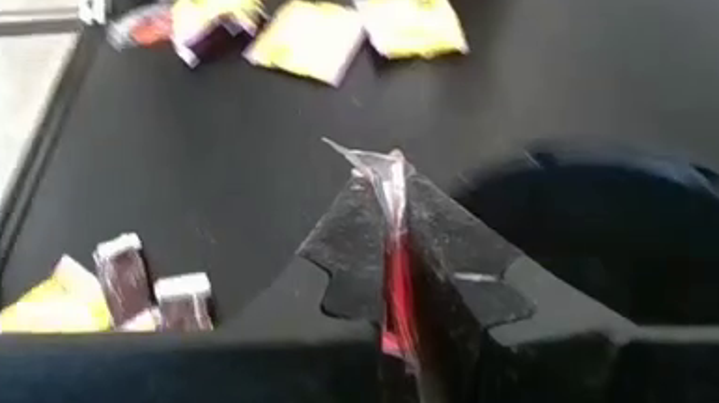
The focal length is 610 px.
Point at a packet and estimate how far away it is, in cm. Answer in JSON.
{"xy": [312, 38], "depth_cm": 50.8}
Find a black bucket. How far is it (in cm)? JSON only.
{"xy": [676, 245], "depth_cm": 27.1}
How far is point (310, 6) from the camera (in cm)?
53.4
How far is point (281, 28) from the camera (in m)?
0.519
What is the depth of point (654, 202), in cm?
26.3
